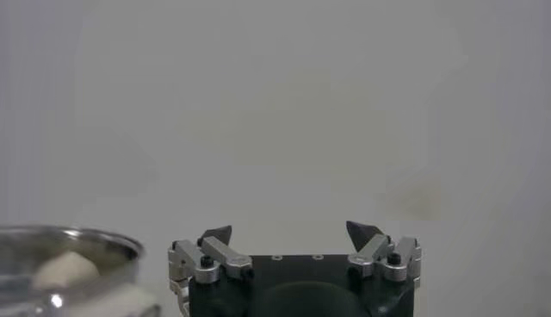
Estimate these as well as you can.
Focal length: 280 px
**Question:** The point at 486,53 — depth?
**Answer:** In camera coordinates, the point at 486,53 has a depth of 564 mm.

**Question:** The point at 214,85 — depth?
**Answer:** In camera coordinates, the point at 214,85 has a depth of 648 mm.

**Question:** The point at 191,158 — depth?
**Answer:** In camera coordinates, the point at 191,158 has a depth of 639 mm.

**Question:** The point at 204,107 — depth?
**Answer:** In camera coordinates, the point at 204,107 has a depth of 648 mm.

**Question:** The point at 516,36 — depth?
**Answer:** In camera coordinates, the point at 516,36 has a depth of 558 mm.

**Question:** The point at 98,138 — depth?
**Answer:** In camera coordinates, the point at 98,138 has a depth of 695 mm.

